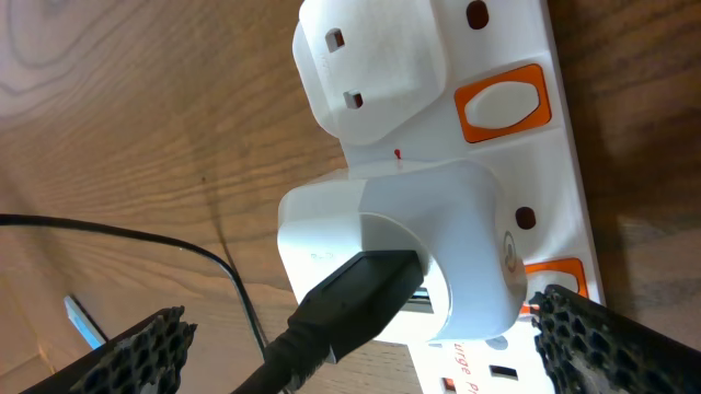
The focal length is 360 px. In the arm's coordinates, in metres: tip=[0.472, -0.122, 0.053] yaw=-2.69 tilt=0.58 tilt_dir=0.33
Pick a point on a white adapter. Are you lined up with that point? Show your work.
White adapter: at (432, 82)
Spot straight below the gripper: (432, 235)
Gap right in the picture ≈ 0.006 m
Gap up in the picture ≈ 0.060 m
Picture right, in the arm's axes = (cos(yaw), sin(yaw)) = (cos(-2.69), sin(-2.69)) = (-0.900, -0.436)
Picture up, in the arm's axes = (-sin(yaw), cos(yaw)) = (0.436, -0.900)
Move = gap right × picture right + gap up × picture up = 0.006 × (-0.900, -0.436) + 0.060 × (0.436, -0.900) = (0.021, -0.057) m
Goal = tip + move = (0.472, -0.122) + (0.021, -0.057) = (0.493, -0.179) m
Distance to move = √(0.021² + (-0.057)²) = 0.061 m
Lined up (within 0.02 m)? 0.061 ≥ 0.02, so no
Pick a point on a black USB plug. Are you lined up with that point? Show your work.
Black USB plug: at (344, 313)
Spot straight below the gripper: (432, 235)
Gap right in the picture ≈ 0.014 m, after correcting for the viewing angle (in raw pixels, the point is left of the landing spot)
Gap up in the picture ≈ 0.025 m, after correcting for the viewing angle (in raw pixels, the point is below the landing spot)
Picture right, in the arm's axes = (cos(yaw), sin(yaw)) = (cos(-2.69), sin(-2.69)) = (-0.900, -0.436)
Picture up, in the arm's axes = (-sin(yaw), cos(yaw)) = (0.436, -0.900)
Move = gap right × picture right + gap up × picture up = 0.014 × (-0.900, -0.436) + 0.025 × (0.436, -0.900) = (-0.002, -0.029) m
Goal = tip + move = (0.472, -0.122) + (-0.002, -0.029) = (0.470, -0.151) m
Distance to move = √((-0.002)² + (-0.029)²) = 0.029 m
Lined up (within 0.02 m)? 0.029 ≥ 0.02, so no
